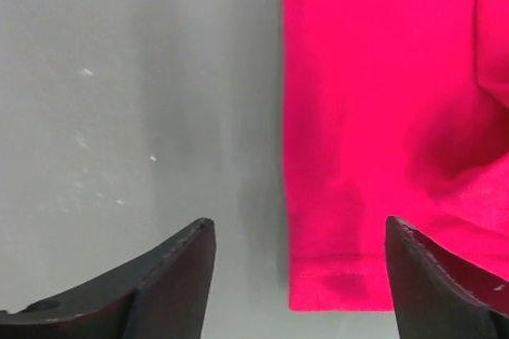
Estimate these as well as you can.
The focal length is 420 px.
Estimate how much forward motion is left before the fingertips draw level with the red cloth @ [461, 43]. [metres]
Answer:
0.055 m
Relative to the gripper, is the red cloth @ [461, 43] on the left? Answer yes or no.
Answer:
No
